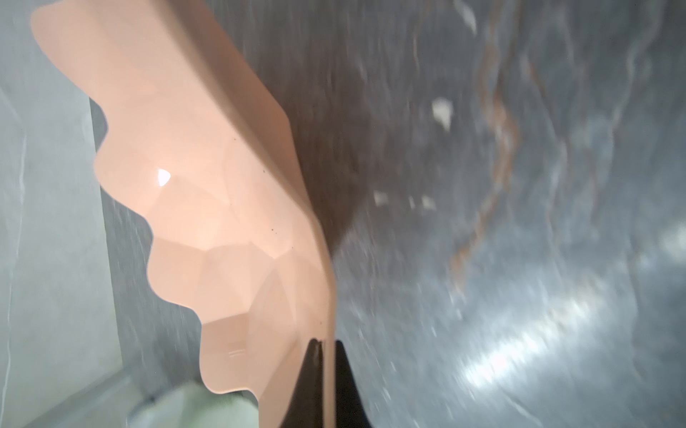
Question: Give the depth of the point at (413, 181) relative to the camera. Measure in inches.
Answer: around 4.7 in

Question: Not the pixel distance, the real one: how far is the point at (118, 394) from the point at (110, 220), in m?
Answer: around 0.647 m

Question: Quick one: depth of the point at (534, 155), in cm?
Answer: around 9.3 cm

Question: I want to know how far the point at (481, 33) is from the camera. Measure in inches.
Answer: around 3.6 in

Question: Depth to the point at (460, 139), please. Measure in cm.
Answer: around 10.5 cm

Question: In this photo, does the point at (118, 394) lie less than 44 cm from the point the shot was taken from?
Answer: no

